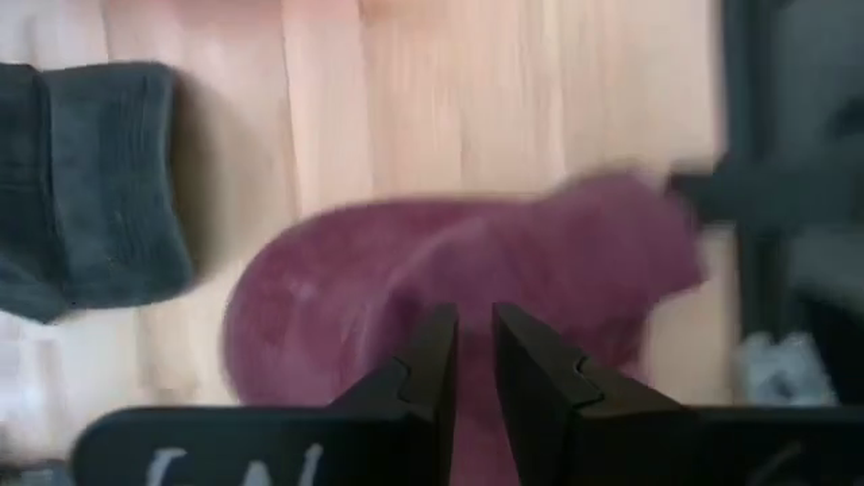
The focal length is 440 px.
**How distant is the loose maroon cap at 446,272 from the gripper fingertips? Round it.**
About 0.05 m from the loose maroon cap at 446,272.

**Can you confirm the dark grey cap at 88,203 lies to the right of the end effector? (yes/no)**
no

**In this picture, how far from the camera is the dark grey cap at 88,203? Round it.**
Somewhere near 0.24 m.

